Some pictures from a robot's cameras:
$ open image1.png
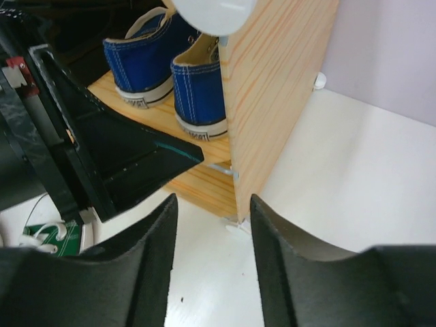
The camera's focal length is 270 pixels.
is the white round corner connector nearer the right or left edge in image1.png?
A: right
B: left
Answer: A
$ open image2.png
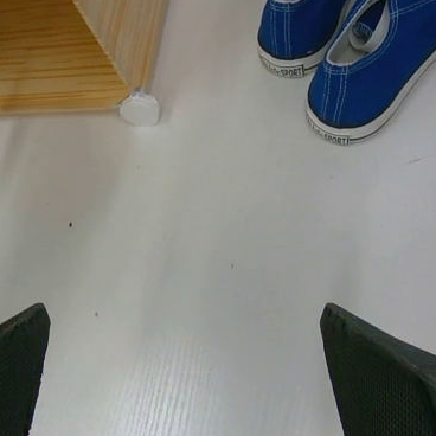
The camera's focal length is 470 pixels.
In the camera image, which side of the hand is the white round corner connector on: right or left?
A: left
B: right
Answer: A
